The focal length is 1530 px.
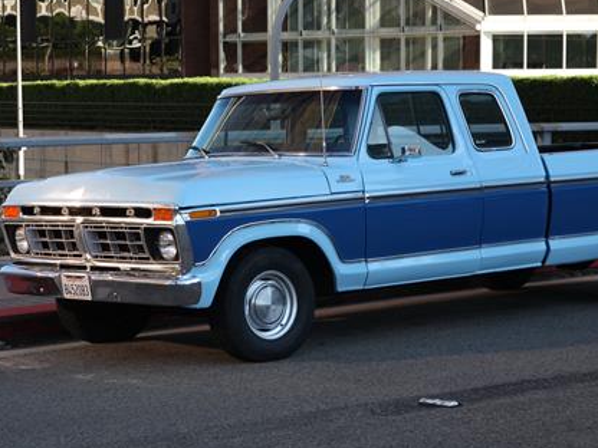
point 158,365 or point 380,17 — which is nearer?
point 158,365

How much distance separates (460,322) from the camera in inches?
467

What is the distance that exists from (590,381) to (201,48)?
55.4 metres

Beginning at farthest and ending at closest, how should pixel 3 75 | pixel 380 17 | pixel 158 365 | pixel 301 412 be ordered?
1. pixel 3 75
2. pixel 380 17
3. pixel 158 365
4. pixel 301 412

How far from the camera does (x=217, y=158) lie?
11.1 meters

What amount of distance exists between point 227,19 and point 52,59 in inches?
565

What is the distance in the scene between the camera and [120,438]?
786 centimetres

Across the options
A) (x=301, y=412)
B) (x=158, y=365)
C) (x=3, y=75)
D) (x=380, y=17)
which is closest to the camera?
(x=301, y=412)

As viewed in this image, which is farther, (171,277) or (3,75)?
(3,75)

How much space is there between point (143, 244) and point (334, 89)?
2012mm

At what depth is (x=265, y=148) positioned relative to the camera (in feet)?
36.0

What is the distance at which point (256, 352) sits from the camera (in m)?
9.99

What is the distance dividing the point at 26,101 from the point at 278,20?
4073 centimetres

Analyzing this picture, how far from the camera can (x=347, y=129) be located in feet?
35.4

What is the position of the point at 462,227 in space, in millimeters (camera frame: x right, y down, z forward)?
(1193, 26, 11181)

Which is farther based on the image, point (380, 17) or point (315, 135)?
point (380, 17)

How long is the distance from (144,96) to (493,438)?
48.3 meters

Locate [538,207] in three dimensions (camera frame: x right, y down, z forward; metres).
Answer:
(1.83, -0.13, 11.70)

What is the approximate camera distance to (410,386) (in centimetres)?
922

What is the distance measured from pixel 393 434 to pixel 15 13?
68385mm

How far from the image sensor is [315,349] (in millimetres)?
10662

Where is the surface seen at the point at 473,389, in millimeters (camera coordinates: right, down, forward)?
(1037, 985, 9094)

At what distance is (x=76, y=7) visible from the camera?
69321mm
